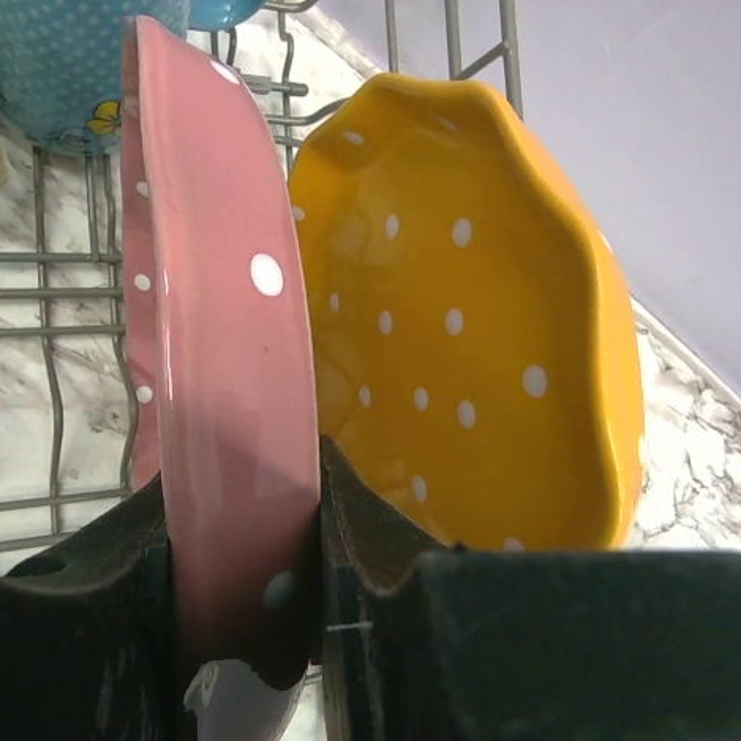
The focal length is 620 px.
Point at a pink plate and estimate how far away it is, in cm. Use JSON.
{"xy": [218, 346], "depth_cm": 9.0}
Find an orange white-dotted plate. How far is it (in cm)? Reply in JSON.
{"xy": [479, 384], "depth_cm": 17.0}
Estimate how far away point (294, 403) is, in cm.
9.7
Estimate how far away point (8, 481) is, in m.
0.253
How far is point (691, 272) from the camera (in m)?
0.368
